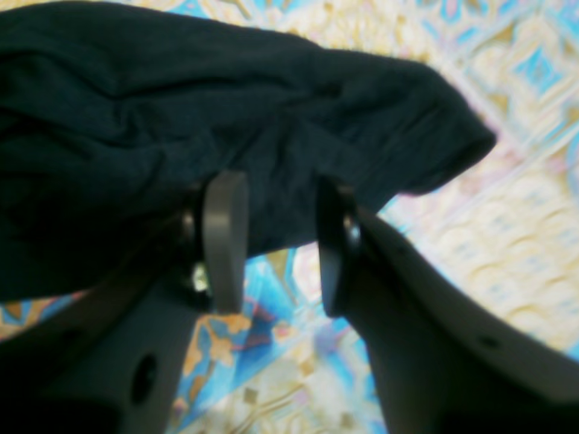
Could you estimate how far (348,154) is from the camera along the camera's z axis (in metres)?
0.183

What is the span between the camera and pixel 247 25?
225 mm

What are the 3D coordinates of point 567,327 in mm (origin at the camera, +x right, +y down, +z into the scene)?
(151, 60, 185)

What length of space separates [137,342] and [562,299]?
22.0 centimetres

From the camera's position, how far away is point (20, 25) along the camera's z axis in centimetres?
18.8

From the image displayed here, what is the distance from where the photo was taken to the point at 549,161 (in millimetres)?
207

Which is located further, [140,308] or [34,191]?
[34,191]

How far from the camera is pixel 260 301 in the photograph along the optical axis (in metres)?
0.187

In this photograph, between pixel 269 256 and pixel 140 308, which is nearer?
pixel 140 308

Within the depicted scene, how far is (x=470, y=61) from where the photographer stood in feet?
0.729

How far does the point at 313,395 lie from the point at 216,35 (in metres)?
0.216

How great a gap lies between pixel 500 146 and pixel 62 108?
25.8cm

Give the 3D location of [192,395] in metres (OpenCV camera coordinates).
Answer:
(-0.052, 0.096, 0.175)

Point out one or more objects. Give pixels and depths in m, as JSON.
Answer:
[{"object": "shirt", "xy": [69, 121], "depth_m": 0.177}, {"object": "table", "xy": [491, 242], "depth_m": 0.195}]

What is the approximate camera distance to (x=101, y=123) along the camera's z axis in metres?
0.180

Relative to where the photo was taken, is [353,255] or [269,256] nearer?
[353,255]

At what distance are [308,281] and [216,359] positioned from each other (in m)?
0.066

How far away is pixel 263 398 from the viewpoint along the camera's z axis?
0.177 metres
